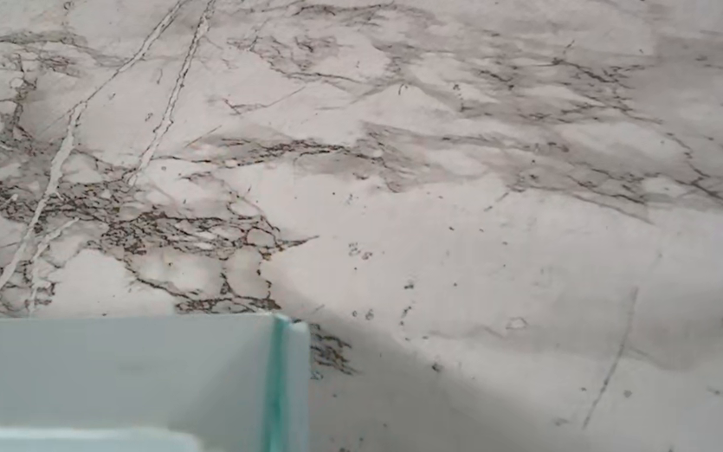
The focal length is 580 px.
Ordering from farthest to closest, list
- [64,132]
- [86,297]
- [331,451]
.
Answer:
[64,132], [86,297], [331,451]

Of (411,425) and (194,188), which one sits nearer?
(411,425)

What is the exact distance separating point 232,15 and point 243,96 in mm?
88

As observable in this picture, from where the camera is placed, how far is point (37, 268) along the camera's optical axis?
0.223 metres

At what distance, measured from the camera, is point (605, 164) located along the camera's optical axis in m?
0.257

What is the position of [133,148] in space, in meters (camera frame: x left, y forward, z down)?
(0.115, 0.274, -0.037)

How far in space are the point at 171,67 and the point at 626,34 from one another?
0.768 feet

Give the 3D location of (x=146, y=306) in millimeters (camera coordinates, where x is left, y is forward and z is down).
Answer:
(83, 211, 29)

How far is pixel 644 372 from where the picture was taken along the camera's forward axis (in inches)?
7.77

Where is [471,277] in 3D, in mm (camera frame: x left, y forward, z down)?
(-36, 220, 17)

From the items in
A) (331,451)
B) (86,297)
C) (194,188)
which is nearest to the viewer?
(331,451)

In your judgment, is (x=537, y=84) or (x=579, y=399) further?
(x=537, y=84)

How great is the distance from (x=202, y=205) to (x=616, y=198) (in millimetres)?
162

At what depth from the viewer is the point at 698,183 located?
0.819 feet

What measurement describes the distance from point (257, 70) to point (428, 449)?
0.210m

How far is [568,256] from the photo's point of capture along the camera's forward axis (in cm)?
22.7

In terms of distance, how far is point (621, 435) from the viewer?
0.184m

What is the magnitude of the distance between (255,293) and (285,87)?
0.416 feet

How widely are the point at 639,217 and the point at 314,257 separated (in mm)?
117

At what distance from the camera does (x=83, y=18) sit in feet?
1.214

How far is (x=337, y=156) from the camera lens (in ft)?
0.871

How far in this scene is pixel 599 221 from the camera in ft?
0.778

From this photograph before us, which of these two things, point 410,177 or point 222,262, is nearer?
point 222,262
